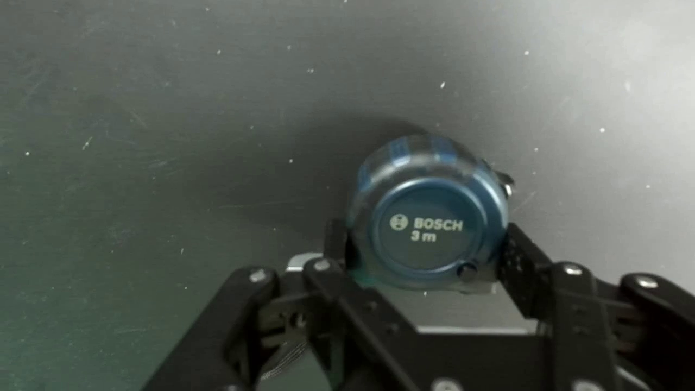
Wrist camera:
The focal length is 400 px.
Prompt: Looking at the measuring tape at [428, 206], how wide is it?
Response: ~5.7cm

